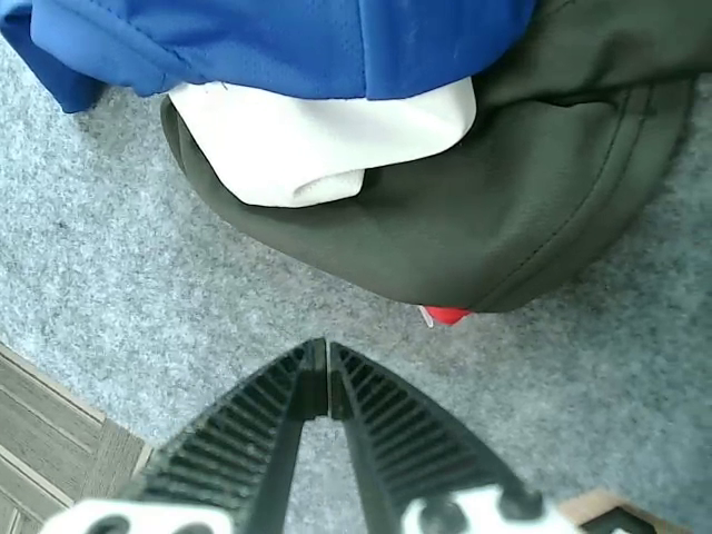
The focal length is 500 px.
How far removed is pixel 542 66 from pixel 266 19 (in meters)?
0.086

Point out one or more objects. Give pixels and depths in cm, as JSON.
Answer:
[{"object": "white shirt", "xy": [313, 146], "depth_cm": 15.2}, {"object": "blue shirt", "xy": [279, 39], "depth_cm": 12.3}]

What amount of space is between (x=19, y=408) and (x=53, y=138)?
4.126ft

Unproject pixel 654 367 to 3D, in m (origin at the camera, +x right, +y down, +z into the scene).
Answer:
(0.105, 0.035, 0.176)

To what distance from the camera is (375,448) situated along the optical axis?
89 mm

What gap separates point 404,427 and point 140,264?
0.633 feet

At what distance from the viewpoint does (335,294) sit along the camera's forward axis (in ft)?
0.702

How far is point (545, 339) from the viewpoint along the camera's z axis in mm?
188

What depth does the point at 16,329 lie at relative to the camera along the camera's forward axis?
275mm

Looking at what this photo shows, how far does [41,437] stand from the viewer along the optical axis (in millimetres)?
1219

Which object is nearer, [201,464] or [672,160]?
[201,464]

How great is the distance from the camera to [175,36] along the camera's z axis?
0.439 ft

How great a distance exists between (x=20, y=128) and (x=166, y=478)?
0.260m

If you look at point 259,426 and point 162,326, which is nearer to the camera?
point 259,426

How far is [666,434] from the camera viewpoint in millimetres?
175

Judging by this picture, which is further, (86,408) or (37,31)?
(86,408)

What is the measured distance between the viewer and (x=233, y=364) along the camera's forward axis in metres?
0.232

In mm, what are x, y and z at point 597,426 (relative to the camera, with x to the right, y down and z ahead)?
(87, 57, 181)
